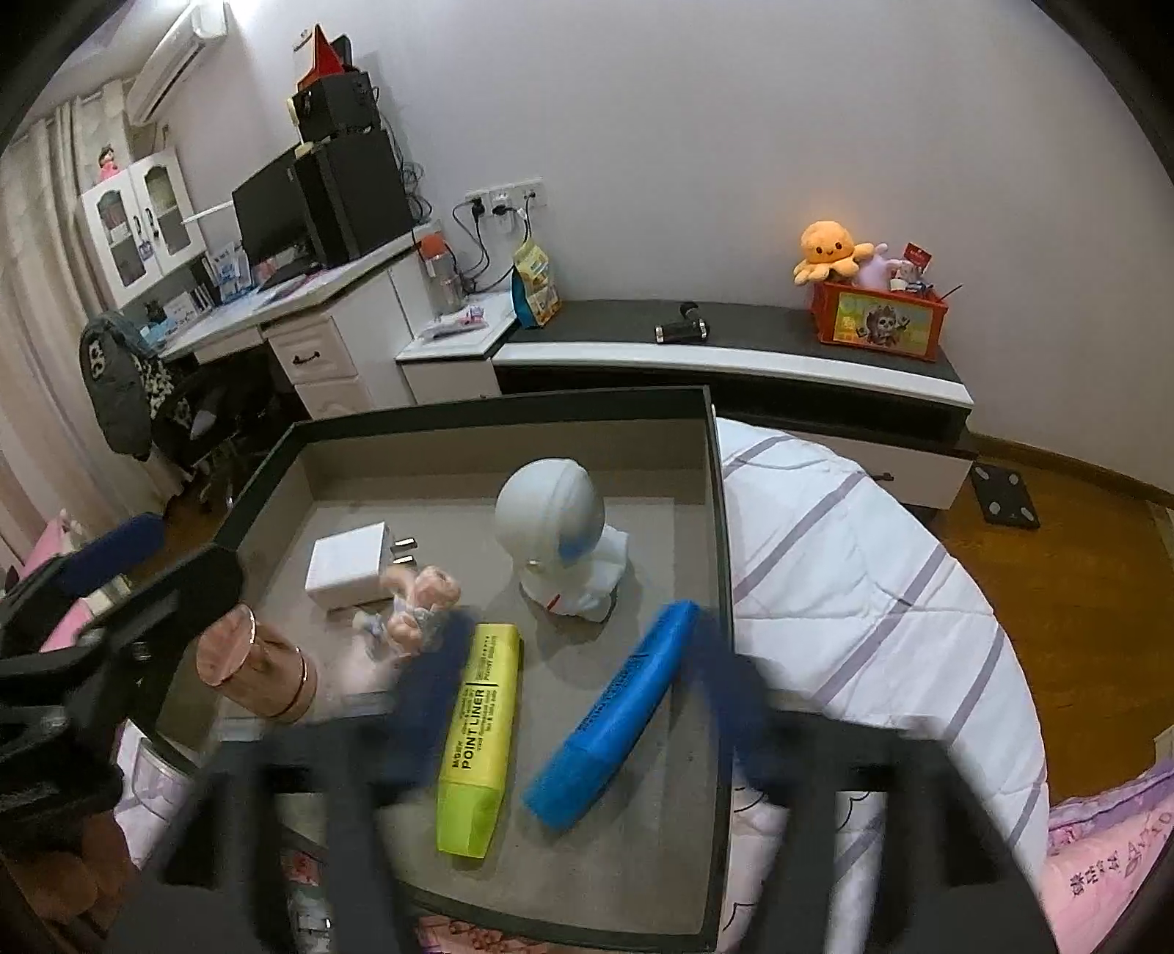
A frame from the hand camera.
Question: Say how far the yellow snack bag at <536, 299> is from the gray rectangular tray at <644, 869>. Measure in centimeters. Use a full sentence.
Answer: The Euclidean distance from the yellow snack bag at <536, 299> to the gray rectangular tray at <644, 869> measures 122.7 centimeters.

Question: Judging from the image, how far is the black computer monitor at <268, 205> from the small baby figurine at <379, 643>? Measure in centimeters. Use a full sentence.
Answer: From the black computer monitor at <268, 205> to the small baby figurine at <379, 643> it is 173.9 centimeters.

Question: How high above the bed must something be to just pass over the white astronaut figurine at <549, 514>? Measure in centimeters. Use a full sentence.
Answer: Measured up from the bed, the highest point of the white astronaut figurine at <549, 514> is at 6.7 centimeters.

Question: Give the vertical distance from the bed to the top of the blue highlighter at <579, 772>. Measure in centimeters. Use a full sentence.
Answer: The top of the blue highlighter at <579, 772> is 2.6 centimeters above the bed.

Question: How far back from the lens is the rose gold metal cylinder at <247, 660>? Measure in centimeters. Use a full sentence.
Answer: The rose gold metal cylinder at <247, 660> sits 15.1 centimeters from the camera.

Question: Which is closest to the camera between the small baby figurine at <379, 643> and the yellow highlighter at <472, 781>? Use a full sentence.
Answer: Measured from the camera, the closer of the small baby figurine at <379, 643> and the yellow highlighter at <472, 781> is the yellow highlighter.

